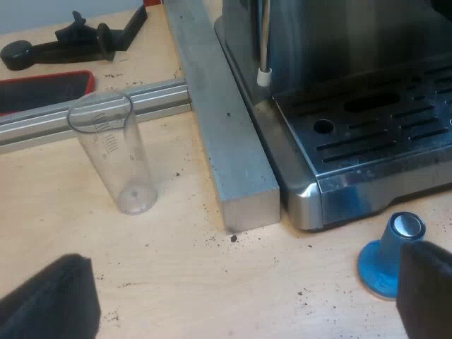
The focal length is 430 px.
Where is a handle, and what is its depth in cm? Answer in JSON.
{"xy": [70, 41], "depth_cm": 58.5}
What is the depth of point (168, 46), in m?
0.601
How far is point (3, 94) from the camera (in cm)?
53.6
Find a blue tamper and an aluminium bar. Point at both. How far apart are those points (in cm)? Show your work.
Blue tamper: at (387, 261), depth ≈ 32.5 cm
Aluminium bar: at (226, 127), depth ≈ 41.3 cm
Gap across the image ≈ 16.6 cm
Depth gap = 41.3 − 32.5 = 8.8 cm
Straight-line distance = √(gap across the image² + depth gap²) = √(16.6² + 8.8²) = 18.8 cm
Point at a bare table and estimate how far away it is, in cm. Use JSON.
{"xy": [176, 282], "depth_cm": 36.3}
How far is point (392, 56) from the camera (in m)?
0.432
